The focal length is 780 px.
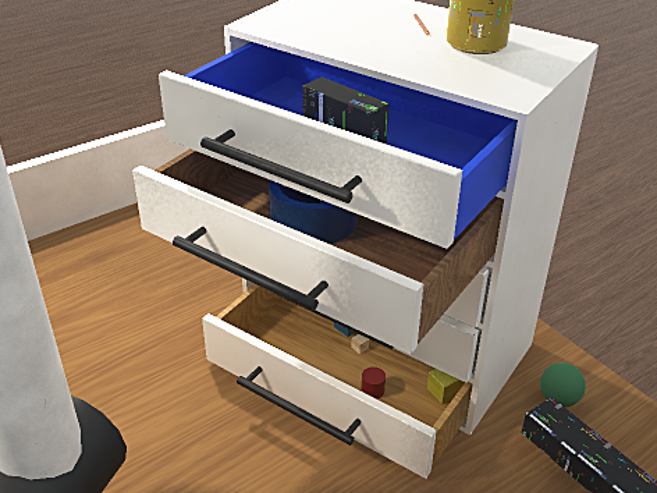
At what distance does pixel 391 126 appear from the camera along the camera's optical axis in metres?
0.873

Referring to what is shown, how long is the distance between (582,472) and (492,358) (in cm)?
16.6

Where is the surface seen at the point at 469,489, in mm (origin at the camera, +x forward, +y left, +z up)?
(922, -166, -285)

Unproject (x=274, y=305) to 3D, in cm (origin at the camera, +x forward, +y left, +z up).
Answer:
(115.9, 7.9, -8.7)

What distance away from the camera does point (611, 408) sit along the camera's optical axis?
3.352ft

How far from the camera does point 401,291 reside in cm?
67.9

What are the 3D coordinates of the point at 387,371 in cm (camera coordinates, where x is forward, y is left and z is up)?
(105.7, -8.0, -16.8)

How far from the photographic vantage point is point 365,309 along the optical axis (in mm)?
718

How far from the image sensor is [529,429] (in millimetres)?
972

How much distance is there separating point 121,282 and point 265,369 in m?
0.338

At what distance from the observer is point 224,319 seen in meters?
1.056

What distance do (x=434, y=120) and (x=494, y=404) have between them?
15.37 inches

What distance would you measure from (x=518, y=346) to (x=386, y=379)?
0.181 metres

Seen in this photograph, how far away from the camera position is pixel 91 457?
0.735m

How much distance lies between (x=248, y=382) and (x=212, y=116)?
359mm

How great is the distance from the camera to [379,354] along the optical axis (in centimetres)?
108.2

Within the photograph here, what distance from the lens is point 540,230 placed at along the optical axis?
919 millimetres
